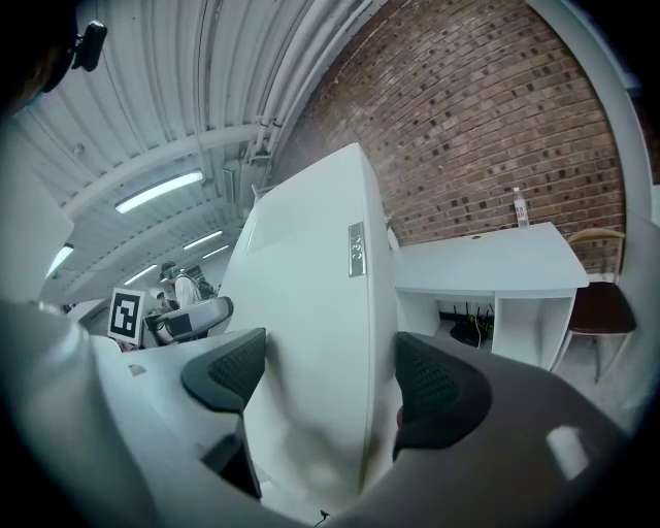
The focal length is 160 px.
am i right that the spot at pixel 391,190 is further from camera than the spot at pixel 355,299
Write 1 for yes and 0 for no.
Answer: 1
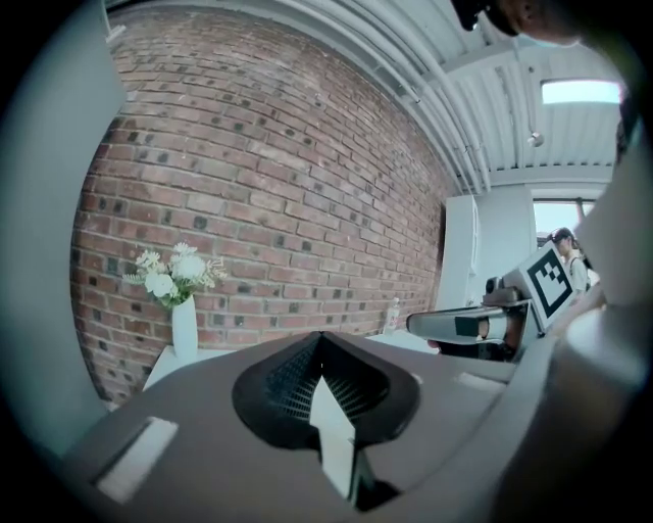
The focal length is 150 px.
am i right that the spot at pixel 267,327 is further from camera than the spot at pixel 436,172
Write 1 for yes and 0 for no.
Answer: 0
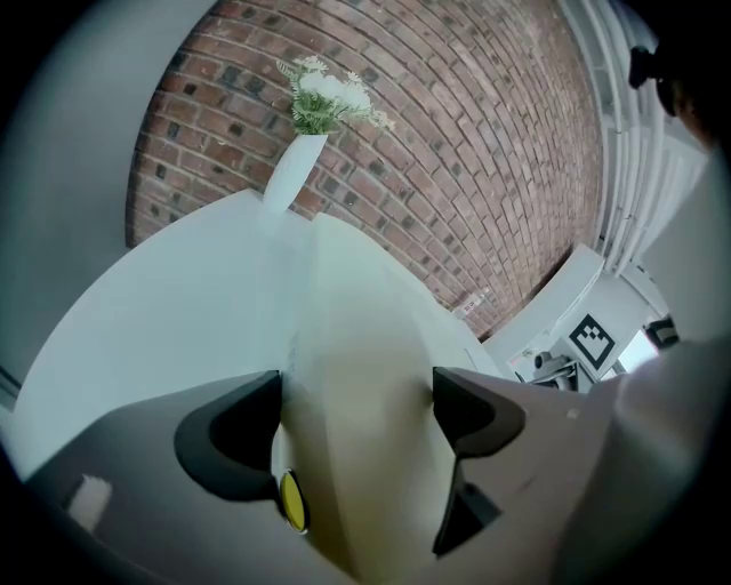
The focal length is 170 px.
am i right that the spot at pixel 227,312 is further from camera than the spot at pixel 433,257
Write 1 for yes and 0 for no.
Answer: 0
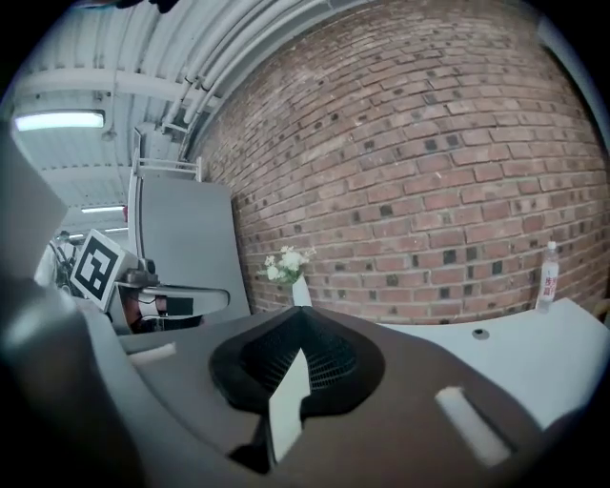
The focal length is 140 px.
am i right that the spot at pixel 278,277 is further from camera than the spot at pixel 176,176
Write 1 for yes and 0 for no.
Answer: 0
